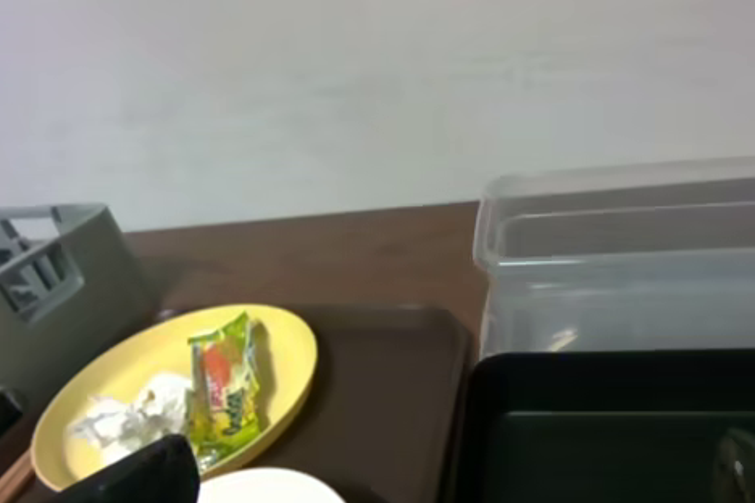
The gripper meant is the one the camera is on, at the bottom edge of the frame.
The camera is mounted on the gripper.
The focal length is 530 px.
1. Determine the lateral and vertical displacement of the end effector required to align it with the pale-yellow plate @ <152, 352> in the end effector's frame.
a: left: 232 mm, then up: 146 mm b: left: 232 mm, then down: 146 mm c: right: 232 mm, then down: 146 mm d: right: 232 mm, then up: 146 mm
b: left: 232 mm, then down: 146 mm
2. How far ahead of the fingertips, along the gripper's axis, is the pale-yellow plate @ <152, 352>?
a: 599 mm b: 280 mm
b: 280 mm
